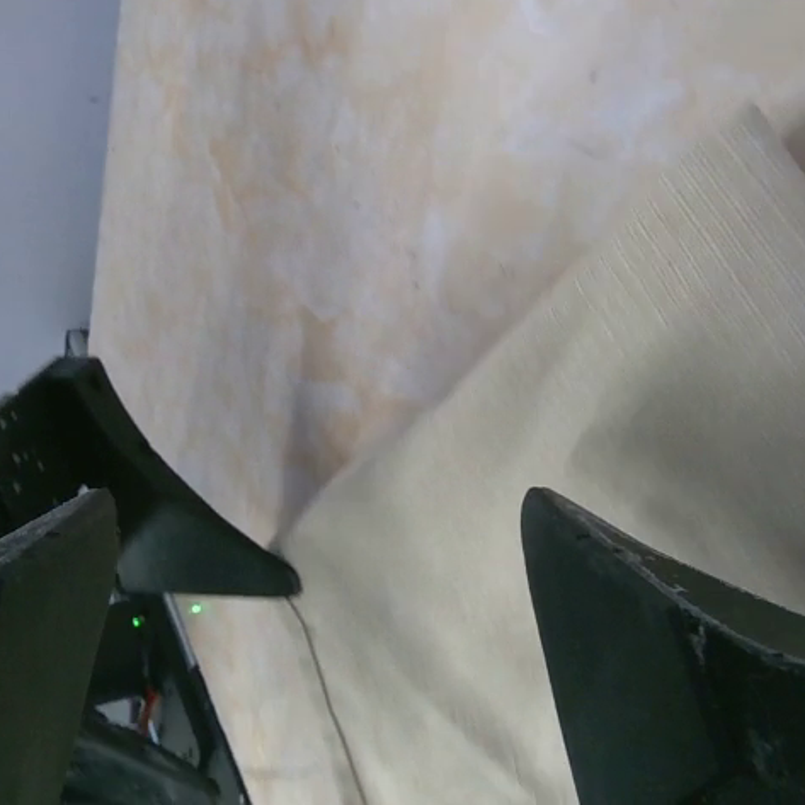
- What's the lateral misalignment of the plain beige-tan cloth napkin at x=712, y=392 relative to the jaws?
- Right 7.9 centimetres
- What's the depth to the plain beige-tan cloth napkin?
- 14.7 centimetres
